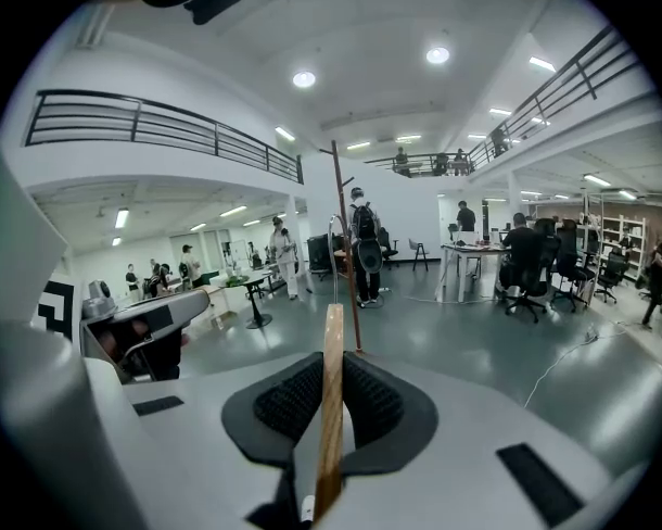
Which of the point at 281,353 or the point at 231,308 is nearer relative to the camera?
the point at 281,353

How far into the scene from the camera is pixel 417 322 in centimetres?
186.0

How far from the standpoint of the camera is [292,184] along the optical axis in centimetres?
466.6

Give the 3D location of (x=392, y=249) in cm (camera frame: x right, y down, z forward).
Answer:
(193.8, -50.7, 500.7)

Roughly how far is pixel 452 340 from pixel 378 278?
4.515 ft

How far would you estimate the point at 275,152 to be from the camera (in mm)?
4426

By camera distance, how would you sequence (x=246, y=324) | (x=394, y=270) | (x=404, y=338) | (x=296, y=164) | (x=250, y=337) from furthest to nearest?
(x=296, y=164), (x=394, y=270), (x=246, y=324), (x=250, y=337), (x=404, y=338)

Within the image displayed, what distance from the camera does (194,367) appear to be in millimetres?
1423

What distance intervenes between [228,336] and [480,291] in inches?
164.30

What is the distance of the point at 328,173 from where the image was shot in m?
5.032

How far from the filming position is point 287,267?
347.8cm

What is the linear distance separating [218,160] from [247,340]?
122.83 inches

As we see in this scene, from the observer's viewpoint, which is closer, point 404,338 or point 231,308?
point 404,338

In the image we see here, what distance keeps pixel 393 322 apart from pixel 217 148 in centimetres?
427.6

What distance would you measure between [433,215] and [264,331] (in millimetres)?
5348

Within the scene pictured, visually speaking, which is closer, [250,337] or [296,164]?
[250,337]

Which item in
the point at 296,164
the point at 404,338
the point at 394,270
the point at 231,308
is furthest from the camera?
the point at 296,164

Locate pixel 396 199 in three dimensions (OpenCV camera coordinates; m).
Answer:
(2.005, -2.034, 4.680)

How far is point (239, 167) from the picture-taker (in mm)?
2866

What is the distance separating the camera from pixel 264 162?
379.7 centimetres

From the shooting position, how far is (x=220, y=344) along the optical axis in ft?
6.202

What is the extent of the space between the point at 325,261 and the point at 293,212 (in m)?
1.729

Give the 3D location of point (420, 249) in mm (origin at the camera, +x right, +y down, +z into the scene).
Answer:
(2607, -475, 4436)
